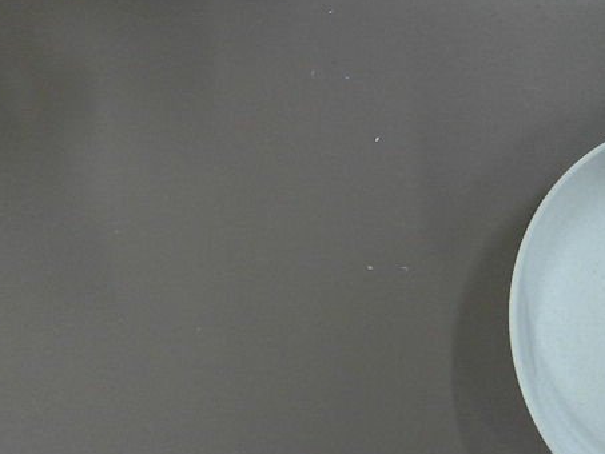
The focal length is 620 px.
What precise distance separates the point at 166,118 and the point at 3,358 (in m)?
0.137

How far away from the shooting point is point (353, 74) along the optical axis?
321 millimetres

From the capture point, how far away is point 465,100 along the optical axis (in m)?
0.325

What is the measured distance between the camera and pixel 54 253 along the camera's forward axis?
0.301 m

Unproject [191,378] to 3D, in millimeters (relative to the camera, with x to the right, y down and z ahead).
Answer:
(-53, 72, 299)

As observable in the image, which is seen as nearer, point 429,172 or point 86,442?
point 86,442

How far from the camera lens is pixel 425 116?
32.2 cm

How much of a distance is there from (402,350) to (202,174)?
13.3 cm

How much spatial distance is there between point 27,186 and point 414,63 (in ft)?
0.668

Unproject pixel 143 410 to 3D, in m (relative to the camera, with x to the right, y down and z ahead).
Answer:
(-0.075, 0.087, 0.296)

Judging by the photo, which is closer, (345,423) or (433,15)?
(345,423)

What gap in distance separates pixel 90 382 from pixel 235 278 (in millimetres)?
83

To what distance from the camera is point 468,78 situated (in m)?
0.326

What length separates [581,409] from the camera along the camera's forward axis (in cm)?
30.7

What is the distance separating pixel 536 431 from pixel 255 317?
0.152 meters

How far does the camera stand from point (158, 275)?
30.3cm

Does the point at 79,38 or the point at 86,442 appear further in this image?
the point at 79,38

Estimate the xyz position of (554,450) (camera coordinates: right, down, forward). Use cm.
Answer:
(11.5, 10.2, 28.0)

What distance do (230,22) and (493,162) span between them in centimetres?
15.4

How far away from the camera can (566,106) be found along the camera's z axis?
0.329 meters

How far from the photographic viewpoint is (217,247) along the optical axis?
1.006 ft
